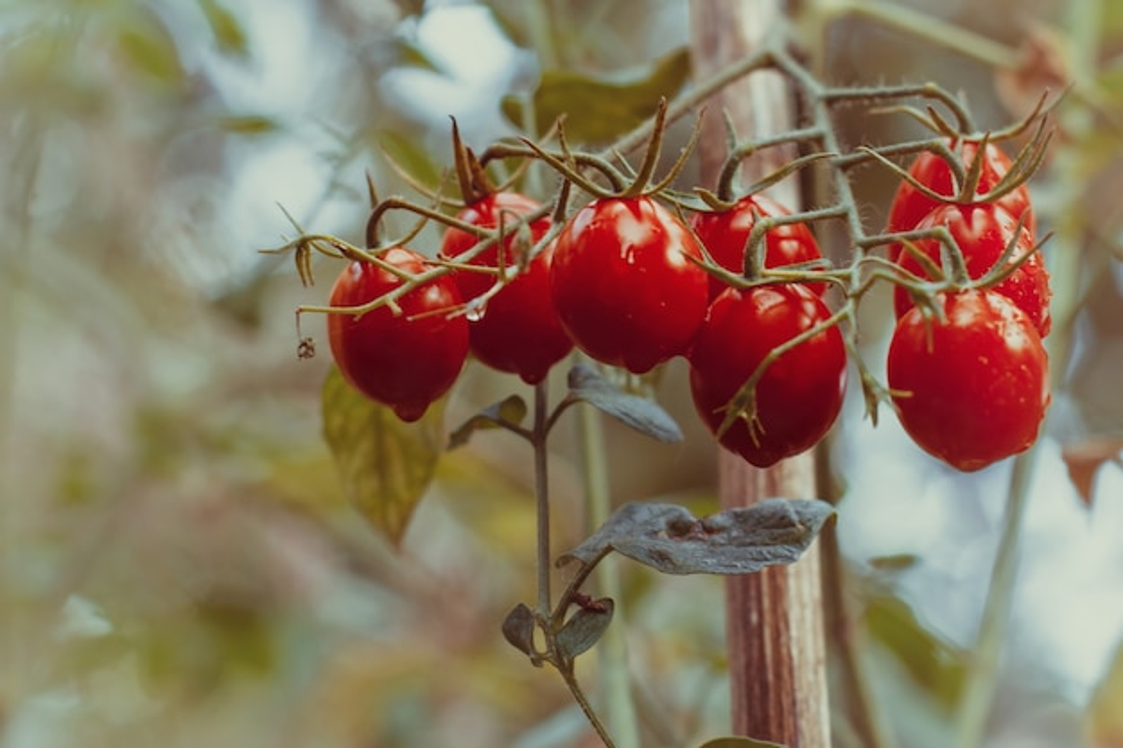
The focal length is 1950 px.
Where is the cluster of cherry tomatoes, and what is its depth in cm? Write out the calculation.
Pixel: (722, 325)
Opposite edges: (334, 304), (1044, 325)
Apparent span = sqrt((1044 - 334)**2 + (325 - 304)**2) = 710 px
True span ~ 12.6 cm
Depth = focal length * true span / apparent span = 1950 * 12.6 / 710 = 34.6 cm
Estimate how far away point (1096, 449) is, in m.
0.48
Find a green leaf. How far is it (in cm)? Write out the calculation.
Pixel: (709, 535)
Opposite edges: (558, 560), (820, 528)
Apparent span = sqrt((820 - 558)**2 + (560 - 528)**2) = 264 px
True span ~ 4.8 cm
Depth = focal length * true span / apparent span = 1950 * 4.8 / 264 = 35.5 cm
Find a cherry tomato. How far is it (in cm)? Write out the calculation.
Pixel: (519, 300)
Opposite edges: (488, 196), (531, 382)
Apparent span = sqrt((531 - 488)**2 + (382 - 196)**2) = 191 px
True span ~ 3.7 cm
Depth = focal length * true span / apparent span = 1950 * 3.7 / 191 = 37.8 cm
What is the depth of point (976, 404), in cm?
33.6
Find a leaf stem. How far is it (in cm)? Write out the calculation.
Pixel: (542, 499)
Opposite edges: (540, 382), (544, 621)
Apparent span = sqrt((544 - 540)**2 + (621 - 382)**2) = 239 px
True span ~ 4.6 cm
Depth = focal length * true span / apparent span = 1950 * 4.6 / 239 = 37.5 cm
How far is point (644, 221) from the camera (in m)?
0.34
